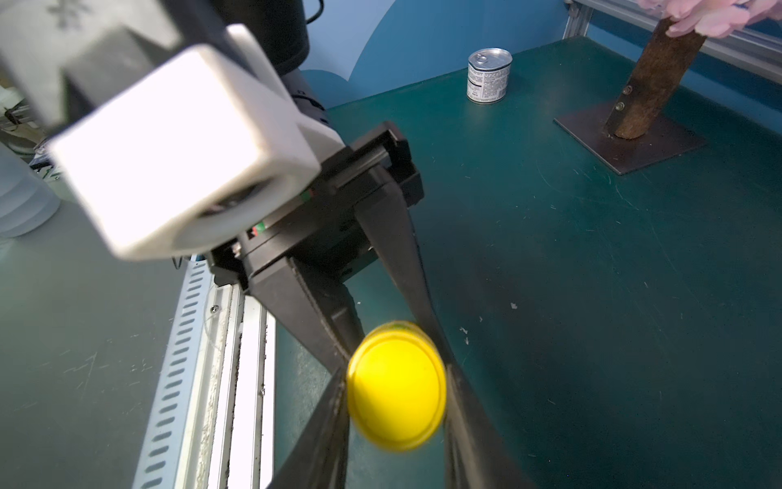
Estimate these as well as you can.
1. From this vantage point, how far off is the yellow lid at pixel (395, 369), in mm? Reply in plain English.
The estimated depth of the yellow lid at pixel (395, 369) from the camera is 83mm.
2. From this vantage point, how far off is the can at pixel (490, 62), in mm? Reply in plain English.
The estimated depth of the can at pixel (490, 62) from the camera is 496mm.
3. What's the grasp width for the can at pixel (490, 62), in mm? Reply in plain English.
The can at pixel (490, 62) is roughly 71mm across.
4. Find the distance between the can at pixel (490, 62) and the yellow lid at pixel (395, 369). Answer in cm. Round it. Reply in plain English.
Measured point to point, the can at pixel (490, 62) and the yellow lid at pixel (395, 369) are 55cm apart.
